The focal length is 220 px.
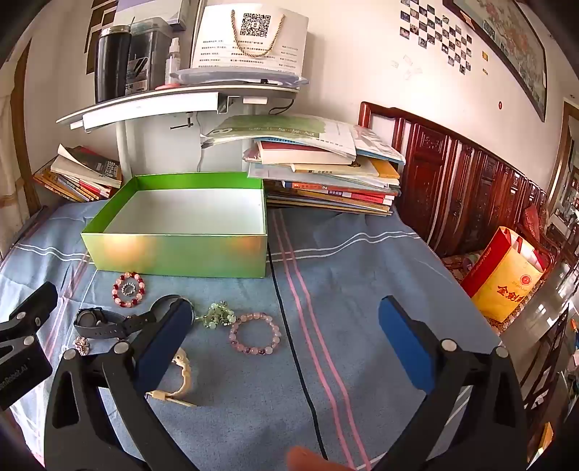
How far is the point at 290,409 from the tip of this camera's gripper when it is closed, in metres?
0.128

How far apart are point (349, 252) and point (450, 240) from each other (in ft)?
2.991

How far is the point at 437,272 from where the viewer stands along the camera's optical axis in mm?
334

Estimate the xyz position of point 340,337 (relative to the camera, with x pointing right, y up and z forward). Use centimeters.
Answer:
(6.2, -11.7, 23.1)

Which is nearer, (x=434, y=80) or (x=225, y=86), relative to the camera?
(x=225, y=86)

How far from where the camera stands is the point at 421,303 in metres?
0.275

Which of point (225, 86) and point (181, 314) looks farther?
point (225, 86)

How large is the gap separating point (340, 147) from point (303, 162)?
7.5cm

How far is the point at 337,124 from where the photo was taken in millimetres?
435

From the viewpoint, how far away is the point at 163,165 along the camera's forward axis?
1.825 feet

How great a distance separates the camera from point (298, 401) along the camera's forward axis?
167 mm

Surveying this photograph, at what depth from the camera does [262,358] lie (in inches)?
8.03

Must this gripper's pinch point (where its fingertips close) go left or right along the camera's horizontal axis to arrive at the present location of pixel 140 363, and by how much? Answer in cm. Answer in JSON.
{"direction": "left", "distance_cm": 5.1}

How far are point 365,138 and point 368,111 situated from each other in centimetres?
24.3

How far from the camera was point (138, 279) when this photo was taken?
0.844ft

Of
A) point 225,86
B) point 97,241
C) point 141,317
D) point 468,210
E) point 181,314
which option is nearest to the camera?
point 181,314

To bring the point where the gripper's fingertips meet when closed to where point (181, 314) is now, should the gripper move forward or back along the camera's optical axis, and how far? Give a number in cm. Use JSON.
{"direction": "back", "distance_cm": 3.9}

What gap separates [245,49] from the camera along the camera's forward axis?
33.5 centimetres

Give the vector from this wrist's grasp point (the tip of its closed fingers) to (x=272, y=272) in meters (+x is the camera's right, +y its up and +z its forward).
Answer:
(-0.021, -0.017, 0.183)

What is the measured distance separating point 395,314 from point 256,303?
7.93 inches

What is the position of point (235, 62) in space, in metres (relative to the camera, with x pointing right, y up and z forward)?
(-0.106, 0.358, 0.351)

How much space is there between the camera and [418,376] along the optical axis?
6.1 cm

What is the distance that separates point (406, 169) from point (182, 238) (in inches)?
28.74

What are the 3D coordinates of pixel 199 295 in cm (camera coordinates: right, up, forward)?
(-11.0, -7.6, 26.0)

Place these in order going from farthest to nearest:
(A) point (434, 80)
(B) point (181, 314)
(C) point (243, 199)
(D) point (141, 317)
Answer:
1. (A) point (434, 80)
2. (C) point (243, 199)
3. (D) point (141, 317)
4. (B) point (181, 314)

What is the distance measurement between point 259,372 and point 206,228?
0.257 meters
